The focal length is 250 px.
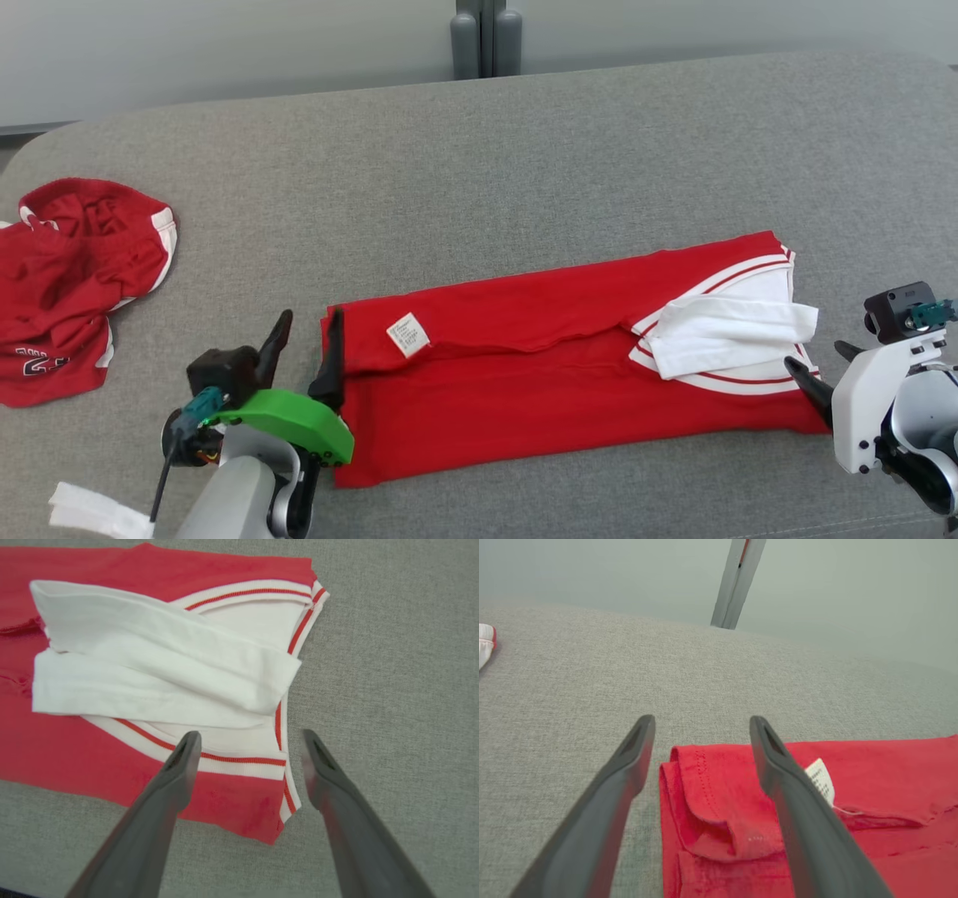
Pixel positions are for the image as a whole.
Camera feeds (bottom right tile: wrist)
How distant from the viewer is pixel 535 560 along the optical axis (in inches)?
18.85

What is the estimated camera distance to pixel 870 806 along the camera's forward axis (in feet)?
0.627

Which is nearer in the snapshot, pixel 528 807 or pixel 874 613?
pixel 528 807

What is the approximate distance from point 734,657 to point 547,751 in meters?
0.222

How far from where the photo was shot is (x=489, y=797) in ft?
0.402

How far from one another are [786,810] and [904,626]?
96.0cm

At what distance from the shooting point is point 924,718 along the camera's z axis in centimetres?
32.1

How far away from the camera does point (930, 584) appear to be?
70.1cm

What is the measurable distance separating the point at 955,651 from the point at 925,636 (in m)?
0.186

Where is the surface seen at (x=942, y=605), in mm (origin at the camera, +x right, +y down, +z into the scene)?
(674, -343, 759)

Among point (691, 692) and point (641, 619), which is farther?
point (641, 619)

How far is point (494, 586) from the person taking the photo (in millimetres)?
493

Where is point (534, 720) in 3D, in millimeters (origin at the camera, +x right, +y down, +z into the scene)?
(-131, 1, 161)

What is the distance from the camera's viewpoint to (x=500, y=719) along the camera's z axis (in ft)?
0.505

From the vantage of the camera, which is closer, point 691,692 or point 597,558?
point 691,692

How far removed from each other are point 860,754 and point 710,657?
17.9cm

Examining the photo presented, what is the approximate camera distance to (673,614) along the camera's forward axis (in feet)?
2.059
